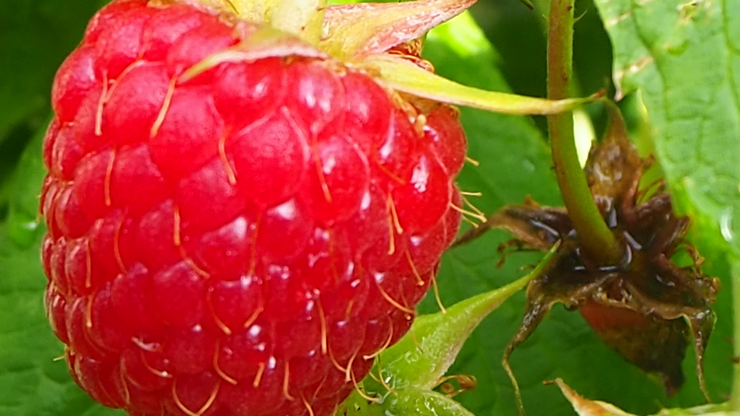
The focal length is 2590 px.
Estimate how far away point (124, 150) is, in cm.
12.2
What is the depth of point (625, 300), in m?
0.131
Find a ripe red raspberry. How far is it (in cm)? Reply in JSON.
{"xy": [231, 225], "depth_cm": 12.1}
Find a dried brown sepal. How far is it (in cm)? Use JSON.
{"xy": [629, 287], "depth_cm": 13.2}
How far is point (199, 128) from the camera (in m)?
0.120
